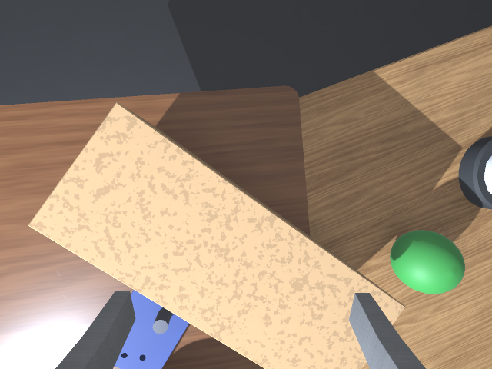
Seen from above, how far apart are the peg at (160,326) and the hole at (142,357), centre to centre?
About 2.0 inches.
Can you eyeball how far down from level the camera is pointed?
About 82 deg.
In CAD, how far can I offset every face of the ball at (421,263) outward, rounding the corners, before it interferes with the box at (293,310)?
About 1.8 inches.
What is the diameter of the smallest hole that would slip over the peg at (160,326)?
About 0.6 inches.
